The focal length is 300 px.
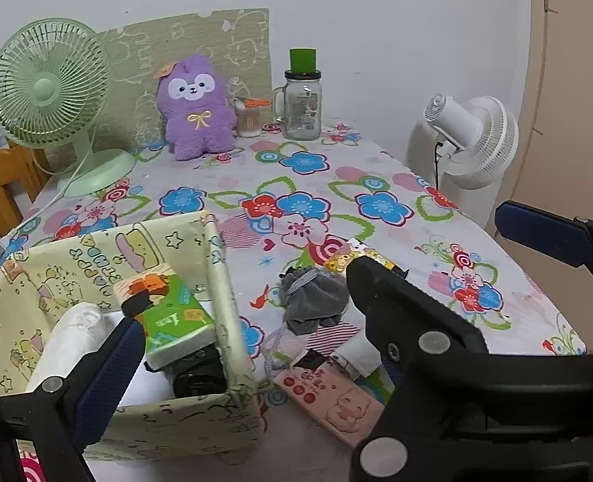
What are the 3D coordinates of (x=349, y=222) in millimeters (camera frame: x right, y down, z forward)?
(69, -24, 388)

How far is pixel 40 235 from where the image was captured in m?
0.357

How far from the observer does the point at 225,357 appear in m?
0.145

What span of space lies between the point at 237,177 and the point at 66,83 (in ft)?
1.048

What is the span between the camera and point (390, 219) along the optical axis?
0.396 metres

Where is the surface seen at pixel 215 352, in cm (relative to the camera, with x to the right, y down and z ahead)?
(-5.6, 8.0, 20.2)

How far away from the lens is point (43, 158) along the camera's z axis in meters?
0.503

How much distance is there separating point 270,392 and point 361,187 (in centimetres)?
33.8

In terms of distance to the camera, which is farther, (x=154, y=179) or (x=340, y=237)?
(x=154, y=179)

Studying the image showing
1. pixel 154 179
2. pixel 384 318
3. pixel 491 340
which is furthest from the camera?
pixel 154 179

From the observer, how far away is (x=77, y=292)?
0.722ft

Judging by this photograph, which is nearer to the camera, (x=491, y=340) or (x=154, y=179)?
(x=491, y=340)

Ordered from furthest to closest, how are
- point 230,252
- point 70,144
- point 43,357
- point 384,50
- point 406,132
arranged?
point 406,132 → point 384,50 → point 70,144 → point 230,252 → point 43,357

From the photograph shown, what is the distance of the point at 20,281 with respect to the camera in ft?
0.598

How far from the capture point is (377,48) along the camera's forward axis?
0.672 metres

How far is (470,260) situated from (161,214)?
1.372 feet

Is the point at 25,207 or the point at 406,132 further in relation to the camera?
the point at 406,132

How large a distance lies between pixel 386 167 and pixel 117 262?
0.456 m

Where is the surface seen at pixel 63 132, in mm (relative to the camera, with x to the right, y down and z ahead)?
(-366, -175, 356)

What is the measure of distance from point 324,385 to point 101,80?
502mm

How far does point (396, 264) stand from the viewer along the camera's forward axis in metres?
0.330

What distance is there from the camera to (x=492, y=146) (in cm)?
64.8

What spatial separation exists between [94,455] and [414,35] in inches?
40.45
